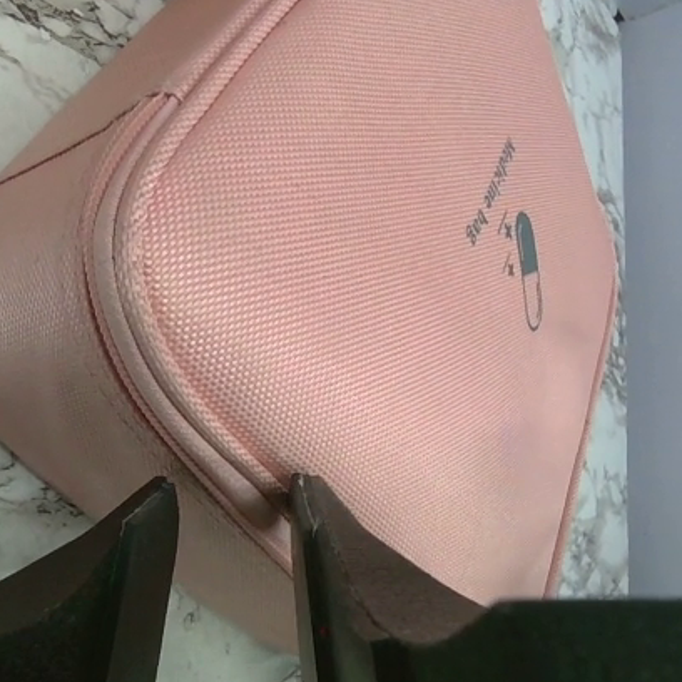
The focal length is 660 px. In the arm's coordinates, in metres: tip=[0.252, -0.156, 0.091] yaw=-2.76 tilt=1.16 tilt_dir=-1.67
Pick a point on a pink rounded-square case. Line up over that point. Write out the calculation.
Pink rounded-square case: at (303, 241)
Where the gripper would land: (231, 489)
Offset right in the image ≈ 0.004 m
Offset up in the image ≈ 0.055 m
Image right, in the arm's axes = (cos(yaw), sin(yaw)) = (cos(-2.76), sin(-2.76)) = (-0.928, -0.372)
Image up, in the arm's axes = (-sin(yaw), cos(yaw)) = (0.372, -0.928)
Move = offset right × image right + offset up × image up = 0.004 × (-0.928, -0.372) + 0.055 × (0.372, -0.928) = (0.017, -0.053) m
New position = tip + move = (0.252, -0.156) + (0.017, -0.053) = (0.269, -0.209) m
Distance to move = √(0.017² + (-0.053)²) = 0.056 m
Lined up to begin with (within 0.02 m)? 0.056 ≥ 0.02, so no
